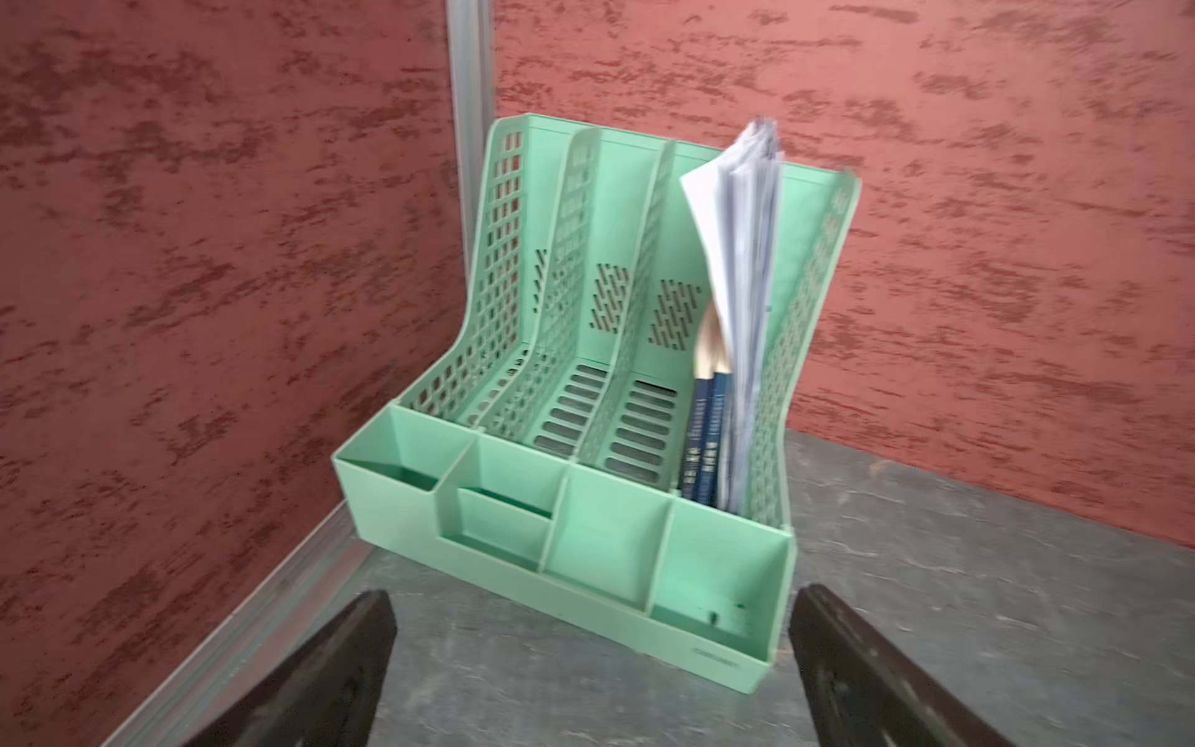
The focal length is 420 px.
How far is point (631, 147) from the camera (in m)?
0.435
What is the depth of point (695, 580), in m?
0.334
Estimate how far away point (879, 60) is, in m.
0.349
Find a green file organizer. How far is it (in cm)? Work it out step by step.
Pixel: (508, 475)
Edges: (544, 612), (635, 133)
Span in the image = √((635 - 544)² + (612 - 133)²) = 488 px
Physical span ≈ 42.2 cm
Distance from the camera = focal length · physical span / span in the image = 420 · 42.2 / 488 = 36.3 cm
